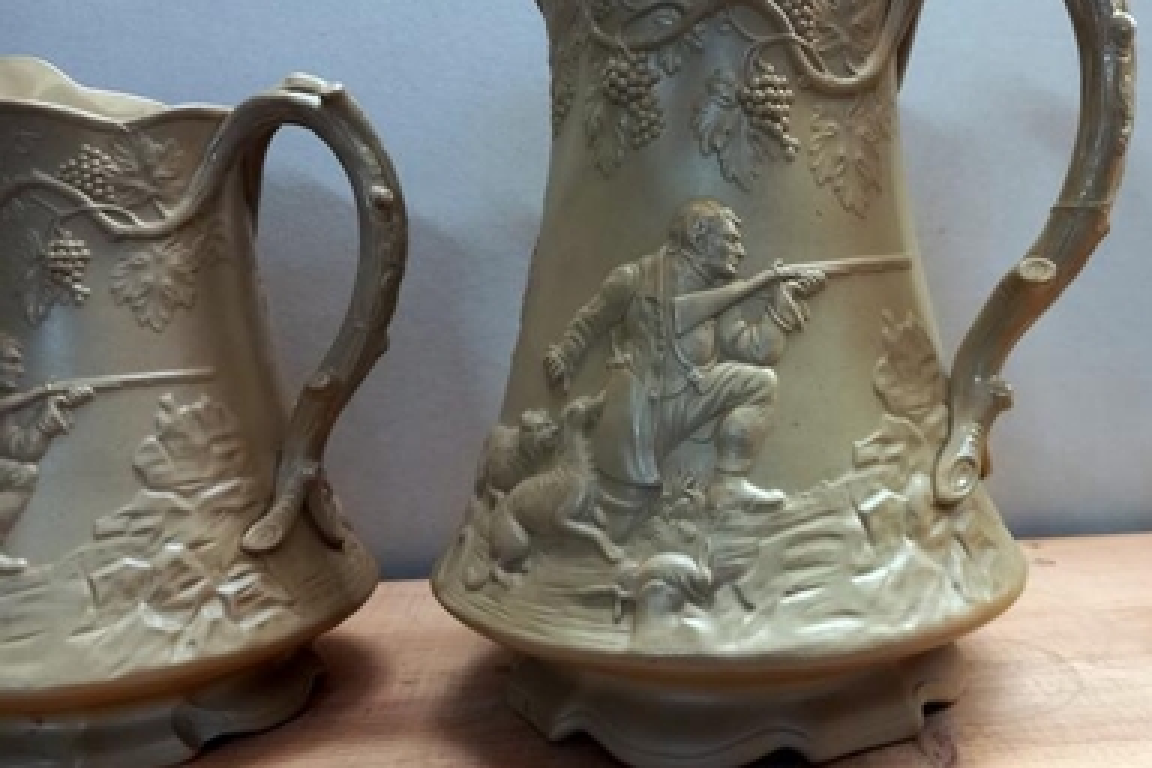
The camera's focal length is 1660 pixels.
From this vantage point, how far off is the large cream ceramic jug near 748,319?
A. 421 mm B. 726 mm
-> A.
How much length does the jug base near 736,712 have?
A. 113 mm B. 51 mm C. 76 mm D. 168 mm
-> A.
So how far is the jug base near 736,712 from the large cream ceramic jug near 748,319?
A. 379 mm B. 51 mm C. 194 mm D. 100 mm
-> D.
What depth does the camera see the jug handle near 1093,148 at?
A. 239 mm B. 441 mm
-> B.
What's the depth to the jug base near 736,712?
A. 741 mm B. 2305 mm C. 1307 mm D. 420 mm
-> D.
